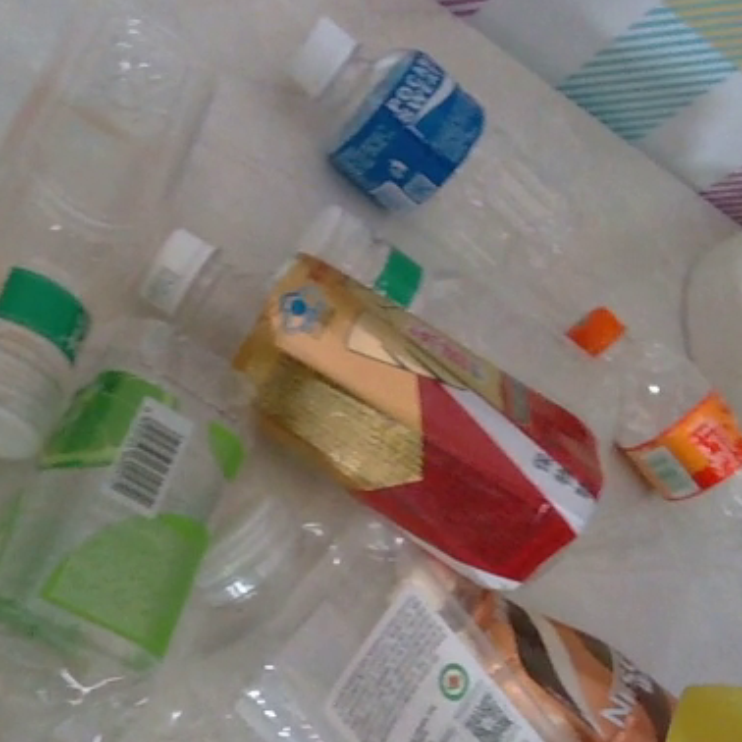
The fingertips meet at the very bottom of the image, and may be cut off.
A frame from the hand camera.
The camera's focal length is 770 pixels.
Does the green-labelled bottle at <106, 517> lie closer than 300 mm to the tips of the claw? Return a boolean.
True
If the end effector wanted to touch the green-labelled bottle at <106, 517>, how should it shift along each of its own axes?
Left 47 mm / down 40 mm / forward 112 mm
